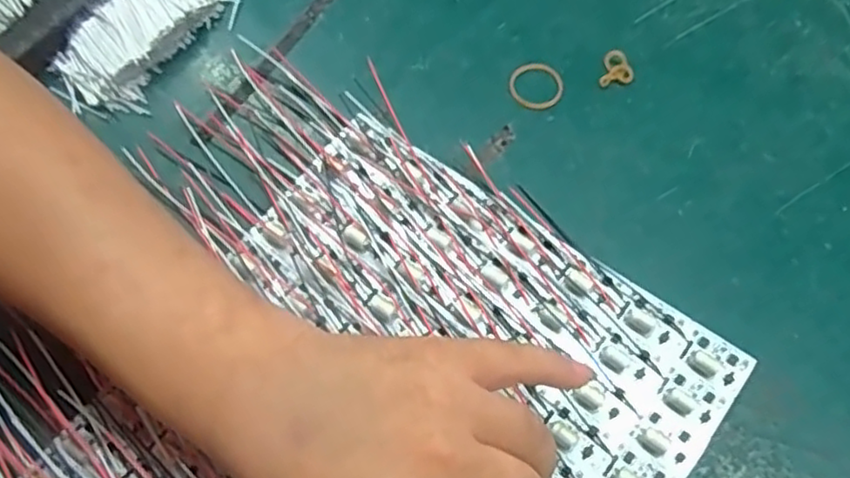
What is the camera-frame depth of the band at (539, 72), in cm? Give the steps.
Opposite edges: (507, 86), (564, 86)
Real size across the line of sight ≈ 3.2 cm
Apparent size = 564 − 507 = 57 px
Focal length ≈ 660 px
Depth = focal length × real size ÷ apparent size = 660 × 3.2 ÷ 57 = 37.1 cm
